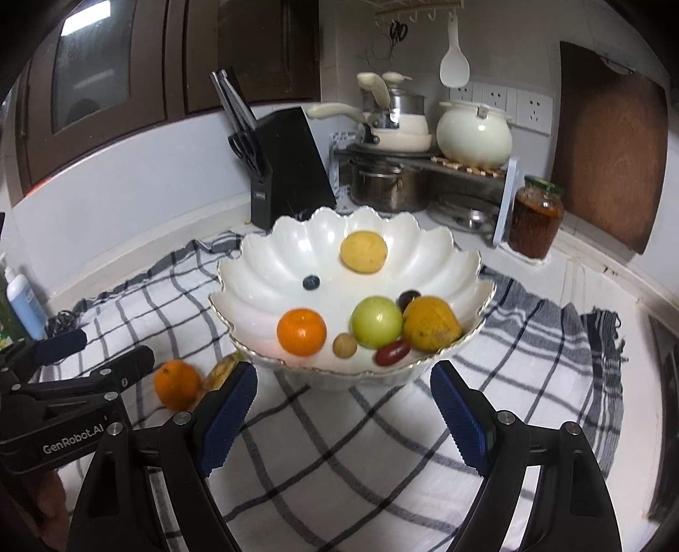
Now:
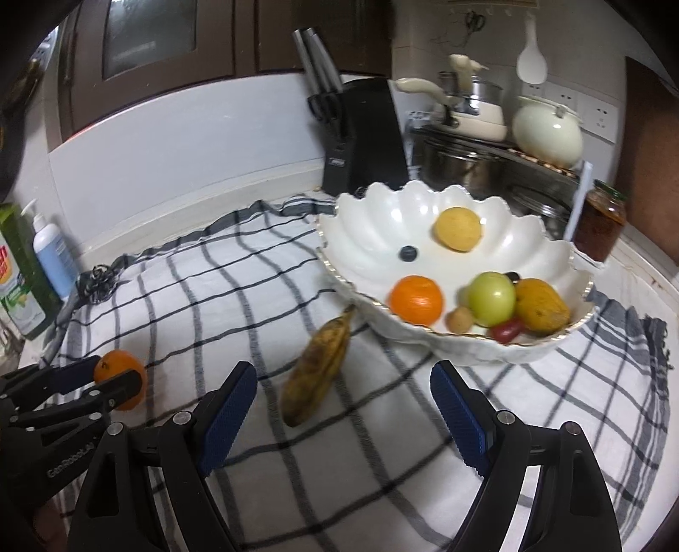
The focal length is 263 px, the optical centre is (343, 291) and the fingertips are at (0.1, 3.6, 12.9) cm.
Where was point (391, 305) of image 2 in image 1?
[277, 337]
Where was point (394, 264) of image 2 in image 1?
[296, 294]
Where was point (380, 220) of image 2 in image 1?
[287, 252]
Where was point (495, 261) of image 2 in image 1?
[404, 278]
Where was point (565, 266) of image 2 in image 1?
[471, 277]
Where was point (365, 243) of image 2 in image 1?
[270, 277]
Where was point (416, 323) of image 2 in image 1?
[297, 353]
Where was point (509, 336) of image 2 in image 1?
[395, 357]
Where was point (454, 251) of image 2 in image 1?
[360, 273]
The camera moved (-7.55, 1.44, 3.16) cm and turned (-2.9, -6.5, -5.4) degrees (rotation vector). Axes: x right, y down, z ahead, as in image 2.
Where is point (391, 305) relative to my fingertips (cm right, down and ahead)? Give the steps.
In image 1: (277, 337)
Lens distortion: small
Corrected for the turn = (277, 337) rotated by (2.9, 6.5, 5.4) degrees = (305, 318)
Shift in x = 305 - 391 = -86 px
Pixels from centre = 305 - 343 = -38 px
Depth = (focal length * move right - pixels from centre * move ahead) / shift = (263 * (-7.55) - (-38) * 3.16) / (-86) = (-1985.65 - (-120.08)) / (-86) = -1865.57 / (-86) = 21.7 cm
Right of the camera ≈ 4.1 cm
Down from the camera ≈ 1.1 cm
Offset = (right, down, depth) - fingertips = (4.1, 1.1, 21.7) - (0.1, 3.6, 12.9) = (4.0, -2.5, 8.8) cm
Would the fingertips close on that exact spot? no
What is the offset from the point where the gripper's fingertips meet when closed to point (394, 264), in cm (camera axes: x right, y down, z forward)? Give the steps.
In image 1: (296, 294)
Lens distortion: small
Corrected for the turn = (296, 294) rotated by (2.9, 6.5, 5.4) degrees = (327, 278)
Shift in x = 327 - 394 = -67 px
Pixels from centre = 327 - 343 = -16 px
Depth = (focal length * move right - pixels from centre * move ahead) / shift = (263 * (-7.55) - (-16) * 3.16) / (-67) = (-1985.65 - (-50.56)) / (-67) = -1935.09 / (-67) = 28.9 cm
Right of the camera = (x - centre x) * depth / focal length = (394 - 343) * 28.9 / 263 = 5.6 cm
Down from the camera = (y - centre y) * depth / focal length = (264 - 291) * 28.9 / 263 = -3.0 cm
Offset = (right, down, depth) - fingertips = (5.6, -3.0, 28.9) - (0.1, 3.6, 12.9) = (5.5, -6.6, 16.0) cm
Would the fingertips close on that exact spot? no
